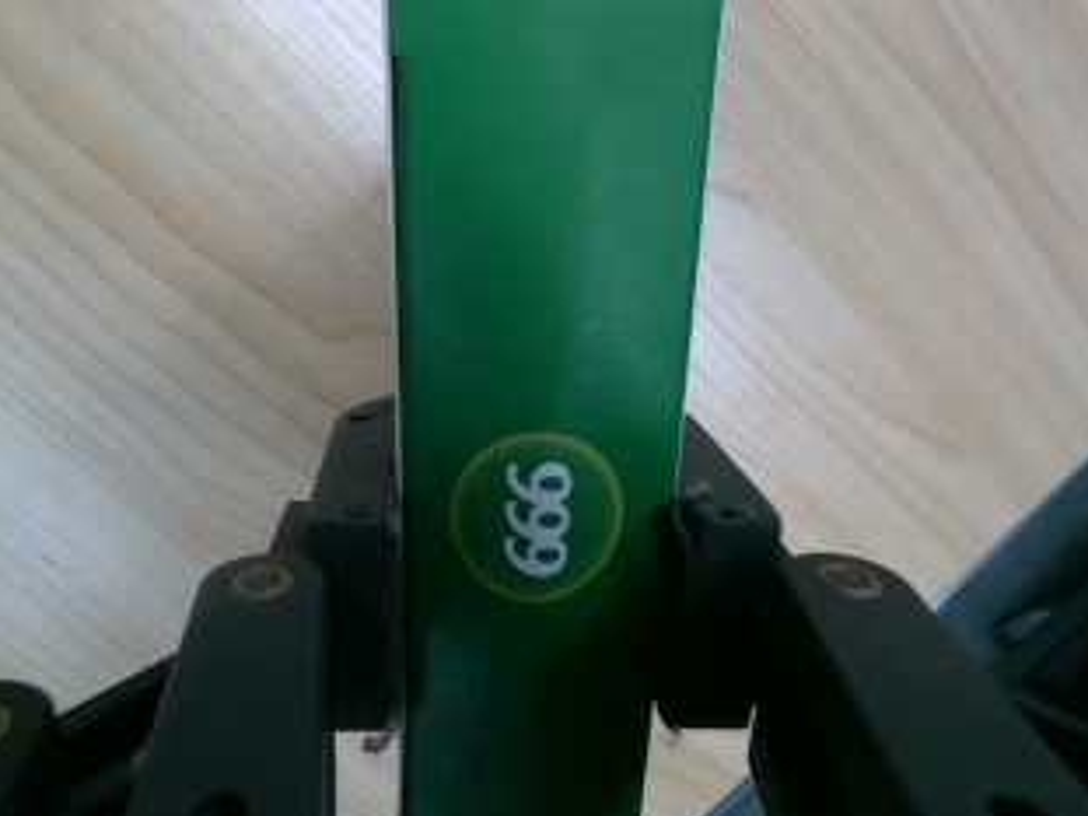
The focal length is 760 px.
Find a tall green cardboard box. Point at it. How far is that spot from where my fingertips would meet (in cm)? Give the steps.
Where the fingertips would meet: at (506, 464), depth ≈ 11.2 cm
Tall green cardboard box: at (554, 92), depth ≈ 6.9 cm
Ahead = object depth - fingertip depth = 6.9 - 11.2 = -4.3 cm
Right of the fingertips ≈ 0.1 cm
Down from the fingertips ≈ -3.6 cm
Distance = √(ahead² + right² + down²) = √((-4.3)² + 0.1² + (-3.6)²) = 5.6 cm
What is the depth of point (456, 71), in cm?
6.8
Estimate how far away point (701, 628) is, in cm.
7.9
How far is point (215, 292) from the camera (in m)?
0.199
